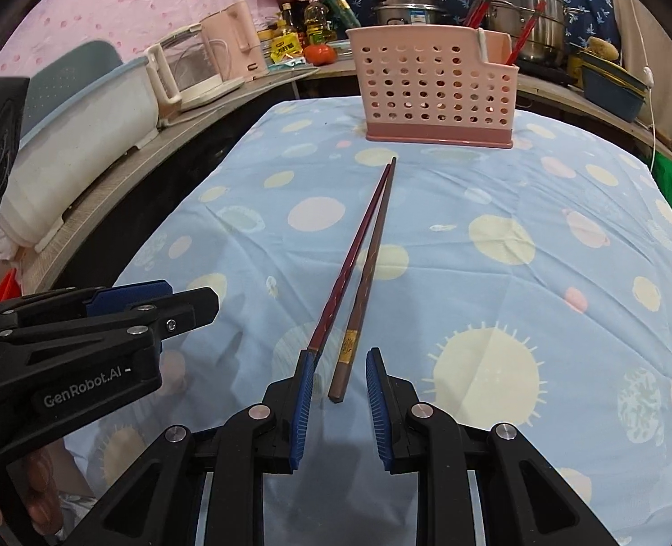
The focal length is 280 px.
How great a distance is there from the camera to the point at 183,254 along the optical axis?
24.2cm

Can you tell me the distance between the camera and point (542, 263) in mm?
158

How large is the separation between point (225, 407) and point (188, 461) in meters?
0.092

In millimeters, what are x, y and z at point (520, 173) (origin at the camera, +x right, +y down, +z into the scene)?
(187, -105, 227)

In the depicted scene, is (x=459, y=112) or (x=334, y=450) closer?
(x=334, y=450)

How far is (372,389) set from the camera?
0.325 feet

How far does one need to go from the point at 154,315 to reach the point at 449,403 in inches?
5.40

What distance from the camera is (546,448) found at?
0.088 meters

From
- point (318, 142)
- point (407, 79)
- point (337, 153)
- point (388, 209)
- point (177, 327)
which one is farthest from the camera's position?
point (318, 142)

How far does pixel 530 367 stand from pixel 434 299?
0.072 metres

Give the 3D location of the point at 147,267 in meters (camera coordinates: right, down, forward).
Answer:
(-0.199, -0.009, 0.246)

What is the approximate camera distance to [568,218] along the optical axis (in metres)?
0.179

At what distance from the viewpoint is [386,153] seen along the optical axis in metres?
0.285

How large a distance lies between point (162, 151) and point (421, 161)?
1.206 ft

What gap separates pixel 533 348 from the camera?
0.409ft

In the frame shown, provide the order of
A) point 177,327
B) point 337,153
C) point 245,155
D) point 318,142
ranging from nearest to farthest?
point 177,327
point 337,153
point 318,142
point 245,155

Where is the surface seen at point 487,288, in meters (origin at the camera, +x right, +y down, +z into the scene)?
(0.095, 0.008, 0.157)

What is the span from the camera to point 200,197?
313 millimetres

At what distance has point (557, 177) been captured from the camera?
0.710ft

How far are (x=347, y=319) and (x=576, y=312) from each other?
6.01 inches

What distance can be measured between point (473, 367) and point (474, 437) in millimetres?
69

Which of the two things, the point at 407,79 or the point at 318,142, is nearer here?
the point at 407,79

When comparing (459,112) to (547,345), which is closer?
(547,345)
